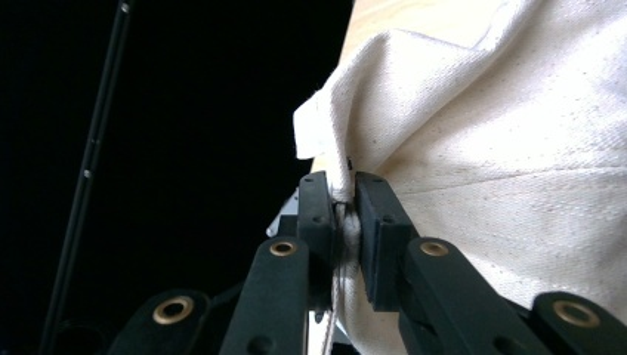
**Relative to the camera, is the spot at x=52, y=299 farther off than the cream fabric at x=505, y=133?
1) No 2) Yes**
2) Yes

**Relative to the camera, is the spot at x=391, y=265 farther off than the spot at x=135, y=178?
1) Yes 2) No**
2) No

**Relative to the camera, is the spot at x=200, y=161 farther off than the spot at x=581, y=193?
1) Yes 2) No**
1) Yes

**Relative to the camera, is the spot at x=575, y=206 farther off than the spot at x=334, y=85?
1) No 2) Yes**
2) Yes

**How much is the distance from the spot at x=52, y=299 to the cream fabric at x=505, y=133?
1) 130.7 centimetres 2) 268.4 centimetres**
1) 130.7 centimetres

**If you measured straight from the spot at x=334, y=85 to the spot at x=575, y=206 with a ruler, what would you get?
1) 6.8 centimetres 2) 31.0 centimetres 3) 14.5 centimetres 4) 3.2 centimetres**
3) 14.5 centimetres

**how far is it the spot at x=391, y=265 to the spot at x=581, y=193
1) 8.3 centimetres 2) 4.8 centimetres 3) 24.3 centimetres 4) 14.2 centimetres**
4) 14.2 centimetres

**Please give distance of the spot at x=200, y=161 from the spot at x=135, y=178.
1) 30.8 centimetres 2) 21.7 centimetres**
2) 21.7 centimetres

